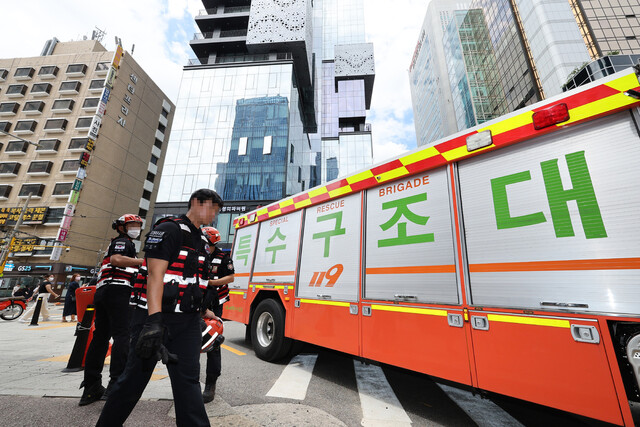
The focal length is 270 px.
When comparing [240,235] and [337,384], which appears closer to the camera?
[337,384]

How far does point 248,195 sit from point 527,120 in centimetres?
3765

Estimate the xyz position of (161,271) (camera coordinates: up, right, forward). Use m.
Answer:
(-0.40, -1.09, 1.86)

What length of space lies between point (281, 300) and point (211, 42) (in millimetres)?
60936

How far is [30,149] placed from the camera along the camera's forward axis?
3884 centimetres

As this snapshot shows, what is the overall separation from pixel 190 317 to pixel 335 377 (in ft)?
9.65

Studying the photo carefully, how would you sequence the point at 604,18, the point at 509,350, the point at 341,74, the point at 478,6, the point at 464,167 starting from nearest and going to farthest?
the point at 509,350 → the point at 464,167 → the point at 604,18 → the point at 478,6 → the point at 341,74

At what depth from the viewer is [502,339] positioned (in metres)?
2.31

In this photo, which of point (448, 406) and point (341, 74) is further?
point (341, 74)

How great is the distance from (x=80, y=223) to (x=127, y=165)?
11.9 metres

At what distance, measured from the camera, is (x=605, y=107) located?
7.00 ft

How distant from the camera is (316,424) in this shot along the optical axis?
2516mm

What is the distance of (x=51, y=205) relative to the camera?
3575 cm

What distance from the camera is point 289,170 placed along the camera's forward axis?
4119cm

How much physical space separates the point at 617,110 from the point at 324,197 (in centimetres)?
334

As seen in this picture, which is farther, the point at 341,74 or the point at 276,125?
the point at 341,74

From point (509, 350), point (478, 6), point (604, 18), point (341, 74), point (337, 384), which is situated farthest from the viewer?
point (341, 74)

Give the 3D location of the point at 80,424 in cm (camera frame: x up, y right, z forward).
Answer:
(-182, -207, 233)

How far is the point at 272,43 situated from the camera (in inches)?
1923

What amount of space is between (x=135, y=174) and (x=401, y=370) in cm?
5325

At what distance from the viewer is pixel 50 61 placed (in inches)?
1747

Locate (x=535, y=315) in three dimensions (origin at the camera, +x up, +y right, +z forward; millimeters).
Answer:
(-830, 1753, 2197)

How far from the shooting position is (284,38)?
49.0 metres
